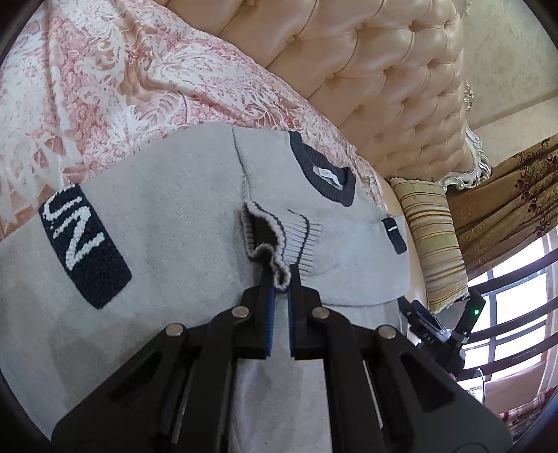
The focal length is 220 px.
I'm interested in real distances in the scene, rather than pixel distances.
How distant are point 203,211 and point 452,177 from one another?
1.23 meters

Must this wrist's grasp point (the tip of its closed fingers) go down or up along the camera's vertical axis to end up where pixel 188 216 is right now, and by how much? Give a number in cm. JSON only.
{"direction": "up", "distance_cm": 3.8}

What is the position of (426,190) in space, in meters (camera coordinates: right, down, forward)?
(0.608, -0.132, 0.757)

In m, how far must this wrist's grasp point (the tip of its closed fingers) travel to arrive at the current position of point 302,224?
0.04

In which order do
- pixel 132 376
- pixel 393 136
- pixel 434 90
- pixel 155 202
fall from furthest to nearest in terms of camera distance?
pixel 393 136, pixel 434 90, pixel 155 202, pixel 132 376

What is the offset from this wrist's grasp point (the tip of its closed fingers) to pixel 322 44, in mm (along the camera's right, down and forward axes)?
(80, -390, 187)

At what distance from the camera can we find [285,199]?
16.3cm

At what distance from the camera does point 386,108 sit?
48.7 centimetres

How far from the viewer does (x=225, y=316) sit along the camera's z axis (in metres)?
0.07

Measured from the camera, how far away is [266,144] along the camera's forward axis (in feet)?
0.56

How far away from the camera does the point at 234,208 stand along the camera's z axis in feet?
0.44

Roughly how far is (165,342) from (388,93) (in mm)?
621

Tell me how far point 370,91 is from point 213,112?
453 millimetres

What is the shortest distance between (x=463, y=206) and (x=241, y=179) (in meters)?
1.26

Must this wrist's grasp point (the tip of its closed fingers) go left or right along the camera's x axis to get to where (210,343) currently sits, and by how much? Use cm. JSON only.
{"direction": "left", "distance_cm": 2.3}

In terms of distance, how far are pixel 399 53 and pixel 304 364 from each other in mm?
582

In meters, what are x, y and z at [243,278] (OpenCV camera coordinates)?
(-0.021, 0.031, 0.115)

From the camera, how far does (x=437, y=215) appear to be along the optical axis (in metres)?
0.71

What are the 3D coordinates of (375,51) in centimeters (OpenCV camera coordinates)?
(20.5, -37.4, 33.0)

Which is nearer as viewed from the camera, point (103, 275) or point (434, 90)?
point (103, 275)

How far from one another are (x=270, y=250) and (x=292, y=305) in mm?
39

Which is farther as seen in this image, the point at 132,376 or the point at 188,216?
the point at 188,216

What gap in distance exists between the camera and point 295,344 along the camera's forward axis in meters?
0.07

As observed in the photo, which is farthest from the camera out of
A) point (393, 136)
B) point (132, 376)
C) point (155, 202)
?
point (393, 136)

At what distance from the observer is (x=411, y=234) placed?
720 millimetres

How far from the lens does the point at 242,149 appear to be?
0.494 ft

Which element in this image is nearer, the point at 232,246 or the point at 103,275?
the point at 103,275
